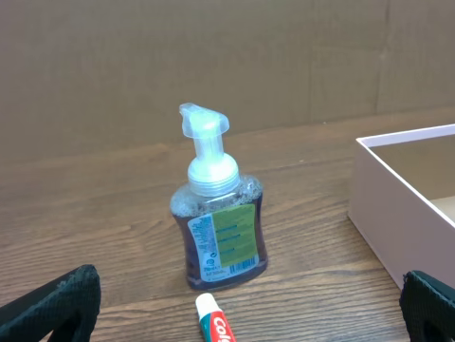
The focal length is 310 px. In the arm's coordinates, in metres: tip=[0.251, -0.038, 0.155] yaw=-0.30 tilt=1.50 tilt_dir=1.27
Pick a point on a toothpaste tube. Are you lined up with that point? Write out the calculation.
Toothpaste tube: pixel (214, 325)
Going straight down, the gripper lands: below the picture
Gap right in the picture ≈ -0.039 m
Gap up in the picture ≈ 0.085 m
Picture right, in the arm's axes = (cos(yaw), sin(yaw)) = (cos(-0.30), sin(-0.30)) = (0.955, -0.296)
Picture up, in the arm's axes = (-sin(yaw), cos(yaw)) = (0.296, 0.955)
Move = gap right × picture right + gap up × picture up = -0.039 × (0.955, -0.296) + 0.085 × (0.296, 0.955) = (-0.012, 0.093) m
Target = tip + move = (0.251, -0.038) + (-0.012, 0.093) = (0.239, 0.055) m
Distance to move = √((-0.012)² + 0.093²) = 0.094 m
Lined up (within 0.02 m)? 0.094 ≥ 0.02, so no
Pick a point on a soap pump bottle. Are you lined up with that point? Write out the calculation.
Soap pump bottle: pixel (219, 223)
Going straight down, the gripper lands: below the picture
Gap right in the picture ≈ -0.033 m
Gap up in the picture ≈ 0.136 m
Picture right, in the arm's axes = (cos(yaw), sin(yaw)) = (cos(-0.30), sin(-0.30)) = (0.955, -0.296)
Picture up, in the arm's axes = (-sin(yaw), cos(yaw)) = (0.296, 0.955)
Move = gap right × picture right + gap up × picture up = -0.033 × (0.955, -0.296) + 0.136 × (0.296, 0.955) = (0.009, 0.140) m
Target = tip + move = (0.251, -0.038) + (0.009, 0.140) = (0.260, 0.102) m
Distance to move = √(0.009² + 0.140²) = 0.140 m
Lined up (within 0.02 m)? 0.140 ≥ 0.02, so no
